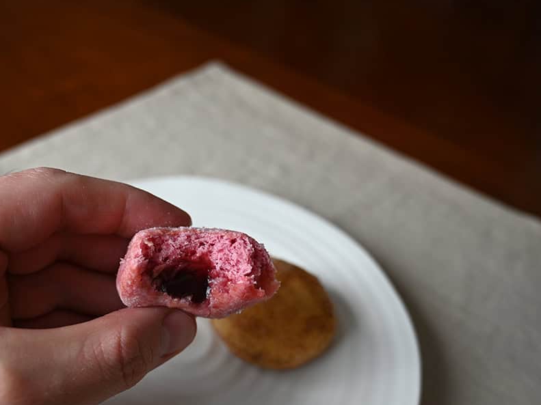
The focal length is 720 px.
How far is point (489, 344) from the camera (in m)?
0.323
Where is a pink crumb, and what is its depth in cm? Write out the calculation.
Location: (195, 271)
Edges: (118, 269), (274, 274)
Size in pixels = sqrt((274 - 118)**2 + (274 - 269)**2) = 156 px
Real size ~ 5.2 cm
Distance from the camera = focal length * real size / size in pixels = 720 * 5.2 / 156 = 24.0 cm
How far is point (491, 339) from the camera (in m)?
0.325
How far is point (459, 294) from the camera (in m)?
0.343
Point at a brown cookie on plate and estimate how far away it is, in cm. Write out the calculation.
Location: (282, 322)
Edges: (232, 352), (327, 295)
Size in pixels = sqrt((327 - 232)**2 + (352 - 295)**2) = 111 px
Real size ~ 4.6 cm
Distance from the camera = focal length * real size / size in pixels = 720 * 4.6 / 111 = 29.8 cm
